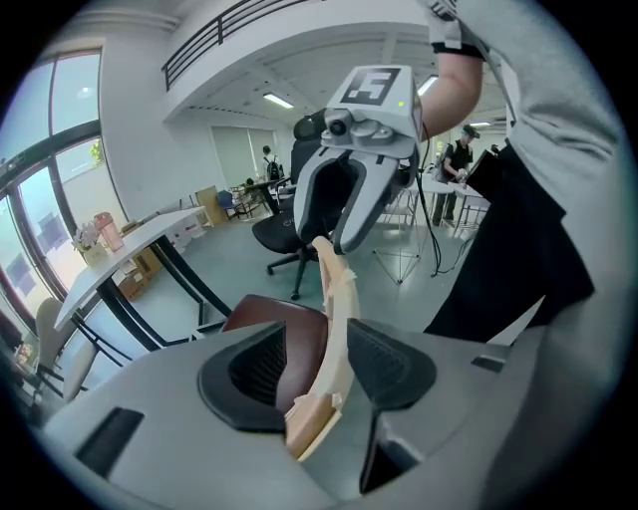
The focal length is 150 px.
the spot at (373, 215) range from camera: 0.12 metres
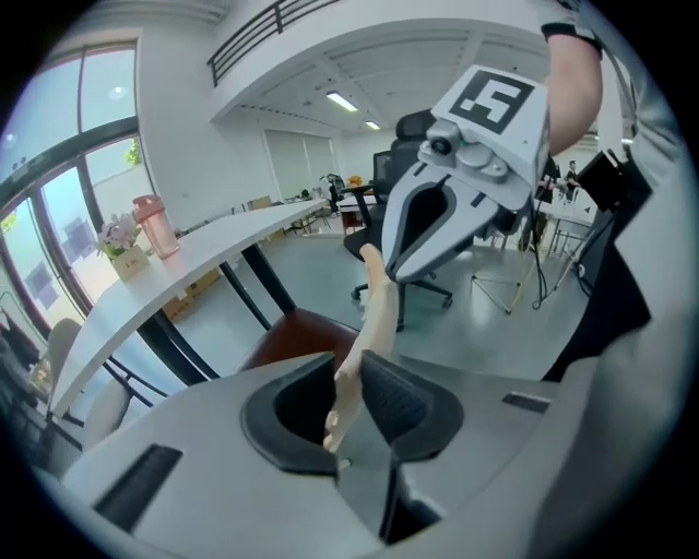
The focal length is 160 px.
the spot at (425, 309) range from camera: 0.99 metres
